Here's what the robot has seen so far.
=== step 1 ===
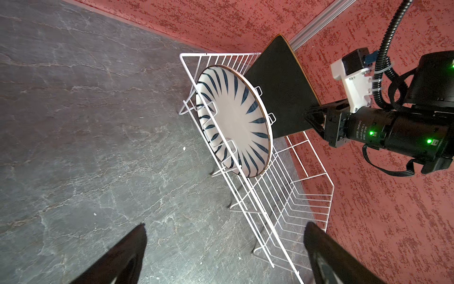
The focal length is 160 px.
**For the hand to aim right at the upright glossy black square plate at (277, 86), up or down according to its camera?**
In the picture, up.

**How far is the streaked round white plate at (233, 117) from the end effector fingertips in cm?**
roughly 21.0 cm

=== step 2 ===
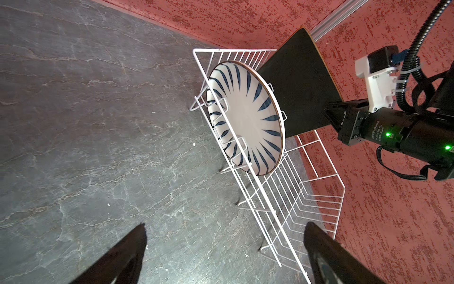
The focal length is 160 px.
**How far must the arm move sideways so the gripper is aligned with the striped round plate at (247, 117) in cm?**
4.2 cm right, roughly.

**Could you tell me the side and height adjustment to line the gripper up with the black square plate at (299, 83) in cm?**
The move is 17.6 cm right and 3.4 cm up.

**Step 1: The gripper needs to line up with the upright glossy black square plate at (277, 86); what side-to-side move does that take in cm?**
13.1 cm right to line up with the upright glossy black square plate at (277, 86).

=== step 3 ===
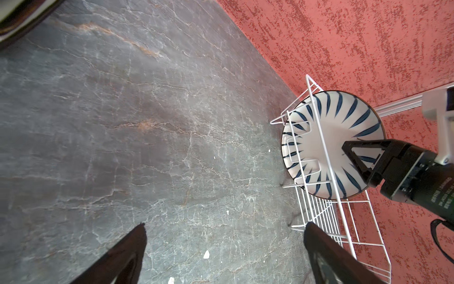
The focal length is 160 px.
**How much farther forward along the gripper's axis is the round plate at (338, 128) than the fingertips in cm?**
22.2 cm along the approach axis.

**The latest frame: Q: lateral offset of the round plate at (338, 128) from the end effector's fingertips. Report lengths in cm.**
It comes to 22.3 cm right.

